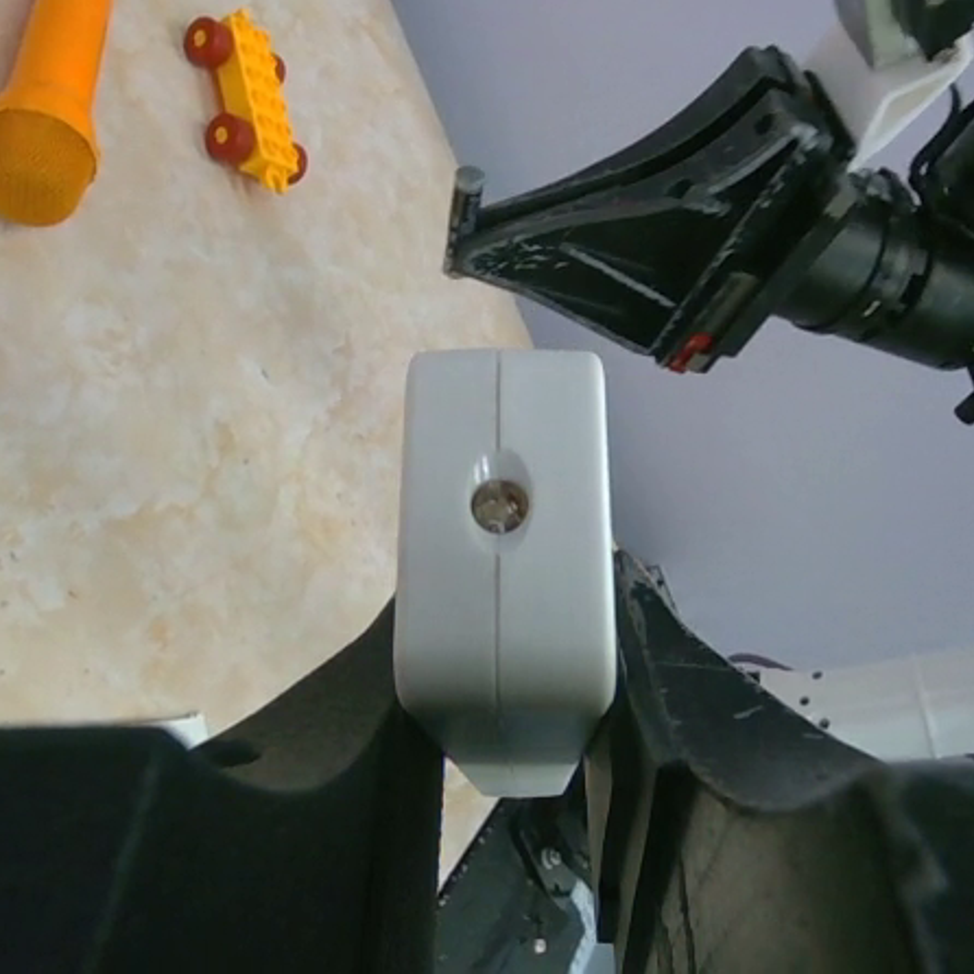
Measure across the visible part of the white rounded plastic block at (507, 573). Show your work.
True size: about 2.0 cm
Opposite edges: (398, 573), (610, 573)
Apparent size = 610 - 398 = 212 px
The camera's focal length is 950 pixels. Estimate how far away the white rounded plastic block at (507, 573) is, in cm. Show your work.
Depth = focal length * true size / apparent size = 950 * 2.0 / 212 = 9.0 cm
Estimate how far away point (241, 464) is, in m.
0.495
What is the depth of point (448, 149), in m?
0.848
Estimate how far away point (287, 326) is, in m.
0.566
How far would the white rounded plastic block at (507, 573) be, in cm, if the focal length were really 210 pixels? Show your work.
Depth = focal length * true size / apparent size = 210 * 2.0 / 212 = 2.0 cm
